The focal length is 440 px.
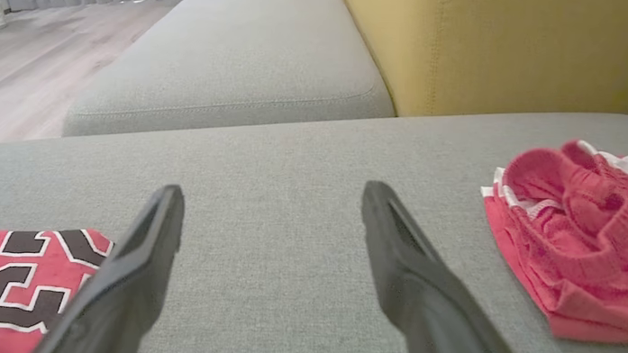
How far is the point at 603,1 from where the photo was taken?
56.3 cm

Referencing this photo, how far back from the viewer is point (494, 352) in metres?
0.07

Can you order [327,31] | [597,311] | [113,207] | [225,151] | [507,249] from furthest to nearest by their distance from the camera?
1. [327,31]
2. [225,151]
3. [113,207]
4. [507,249]
5. [597,311]

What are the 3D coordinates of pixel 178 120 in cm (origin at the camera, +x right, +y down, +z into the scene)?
(-21.4, -8.9, 68.3)

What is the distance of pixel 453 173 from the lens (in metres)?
0.40

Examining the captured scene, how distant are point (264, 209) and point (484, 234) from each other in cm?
16.3

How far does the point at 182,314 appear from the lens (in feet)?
0.90

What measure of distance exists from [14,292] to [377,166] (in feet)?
0.97

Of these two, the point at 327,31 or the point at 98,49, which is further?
the point at 98,49

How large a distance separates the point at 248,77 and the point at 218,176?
0.36 meters

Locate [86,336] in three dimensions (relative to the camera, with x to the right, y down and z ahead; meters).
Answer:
(-0.036, 0.025, 0.066)

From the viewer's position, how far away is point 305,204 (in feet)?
1.19

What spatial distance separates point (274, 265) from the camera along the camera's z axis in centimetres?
30.7

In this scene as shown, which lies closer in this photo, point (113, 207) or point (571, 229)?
point (571, 229)

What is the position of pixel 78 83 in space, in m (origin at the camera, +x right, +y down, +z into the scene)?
(-1.026, -0.408, 1.830)

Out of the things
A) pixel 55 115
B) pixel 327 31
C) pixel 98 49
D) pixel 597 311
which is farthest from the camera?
pixel 98 49

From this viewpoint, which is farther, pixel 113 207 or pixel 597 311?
pixel 113 207

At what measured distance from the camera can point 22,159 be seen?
1.549 ft

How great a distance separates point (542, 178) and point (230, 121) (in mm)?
470

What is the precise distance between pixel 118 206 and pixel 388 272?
0.33 m

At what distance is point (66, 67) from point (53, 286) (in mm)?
2190

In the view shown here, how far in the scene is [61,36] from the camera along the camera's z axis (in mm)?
2612

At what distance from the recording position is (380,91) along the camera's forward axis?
28.88 inches
